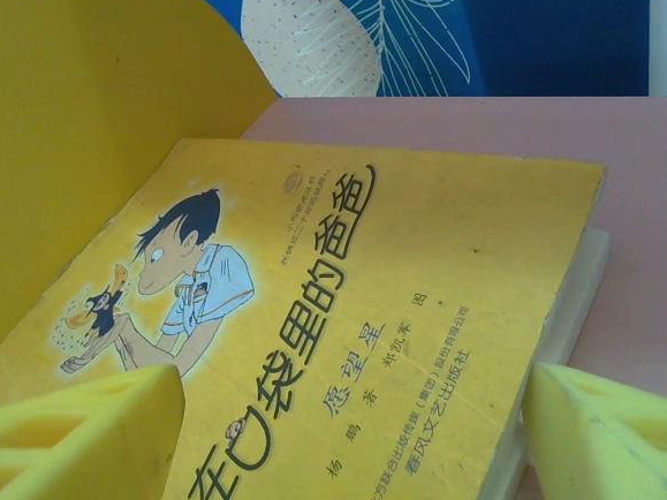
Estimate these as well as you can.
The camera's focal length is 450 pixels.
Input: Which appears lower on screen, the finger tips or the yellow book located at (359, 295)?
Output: the finger tips
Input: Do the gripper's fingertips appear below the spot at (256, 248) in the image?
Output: yes
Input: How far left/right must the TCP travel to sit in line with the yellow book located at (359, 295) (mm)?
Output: 2 millimeters right
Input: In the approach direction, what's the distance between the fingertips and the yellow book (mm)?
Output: 33 millimeters
